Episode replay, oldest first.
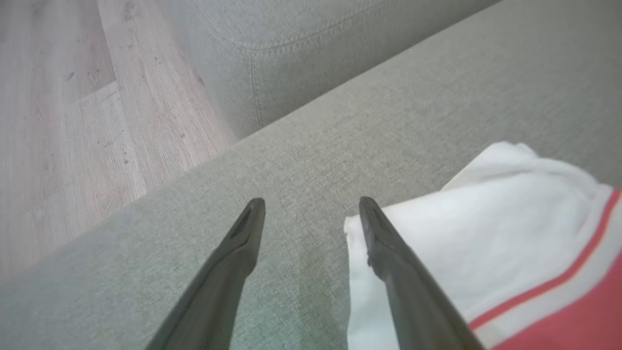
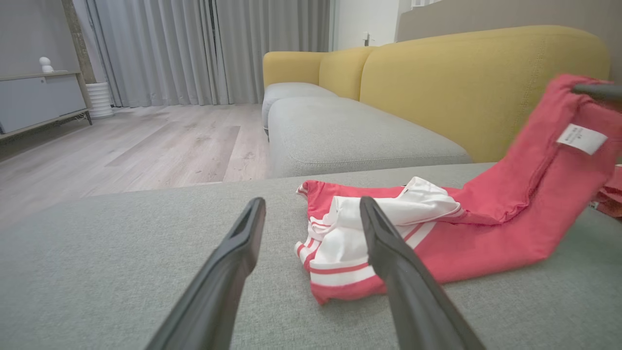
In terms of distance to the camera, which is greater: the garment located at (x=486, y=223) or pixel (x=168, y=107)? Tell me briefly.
Farther: pixel (x=168, y=107)

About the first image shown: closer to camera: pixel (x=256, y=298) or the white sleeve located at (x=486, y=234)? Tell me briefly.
the white sleeve located at (x=486, y=234)

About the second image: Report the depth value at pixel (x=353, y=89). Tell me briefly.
It's 1.645 m away.

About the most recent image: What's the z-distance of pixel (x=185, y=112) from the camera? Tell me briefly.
It's about 2.833 m away.

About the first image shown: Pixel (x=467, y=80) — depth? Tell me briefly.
The camera is 0.166 m from pixel (x=467, y=80).

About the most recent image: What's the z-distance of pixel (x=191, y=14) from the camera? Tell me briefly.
Its depth is about 2.876 m.

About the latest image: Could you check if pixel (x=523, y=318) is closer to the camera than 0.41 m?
Yes

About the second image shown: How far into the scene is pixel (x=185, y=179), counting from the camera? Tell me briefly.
Around 1.219 m.

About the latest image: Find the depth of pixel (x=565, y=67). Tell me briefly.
Around 0.538 m.

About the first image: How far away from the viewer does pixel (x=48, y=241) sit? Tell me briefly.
Roughly 0.540 m from the viewpoint.

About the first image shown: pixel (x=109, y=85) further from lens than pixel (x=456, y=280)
Yes

